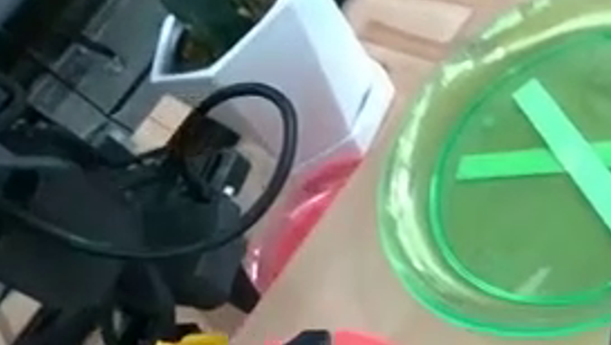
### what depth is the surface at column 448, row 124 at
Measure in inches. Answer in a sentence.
The surface at column 448, row 124 appears at a camera distance of 12.4 inches.

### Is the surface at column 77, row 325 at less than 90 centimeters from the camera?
Yep.

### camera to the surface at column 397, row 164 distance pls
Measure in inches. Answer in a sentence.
The estimated depth of the surface at column 397, row 164 from the camera is 12.3 inches.

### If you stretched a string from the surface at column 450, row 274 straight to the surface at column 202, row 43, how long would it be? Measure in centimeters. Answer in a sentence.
The straight-line distance between the surface at column 450, row 274 and the surface at column 202, row 43 is 32.6 centimeters.

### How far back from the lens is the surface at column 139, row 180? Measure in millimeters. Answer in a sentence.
Along the camera's viewing axis, the surface at column 139, row 180 is 409 millimeters out.

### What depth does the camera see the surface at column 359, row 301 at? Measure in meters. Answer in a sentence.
The camera sees the surface at column 359, row 301 at a depth of 0.301 meters.

